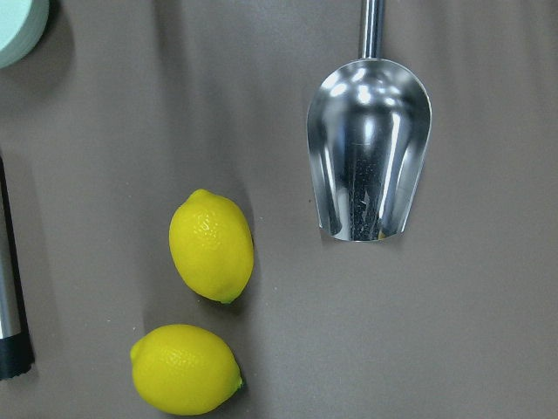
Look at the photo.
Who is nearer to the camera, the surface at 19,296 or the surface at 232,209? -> The surface at 232,209
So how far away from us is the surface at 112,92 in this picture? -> 365 millimeters
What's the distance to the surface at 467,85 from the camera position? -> 347 millimeters
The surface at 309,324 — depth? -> 357 millimeters
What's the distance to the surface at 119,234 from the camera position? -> 366 millimeters
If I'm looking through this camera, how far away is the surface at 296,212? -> 357 millimeters
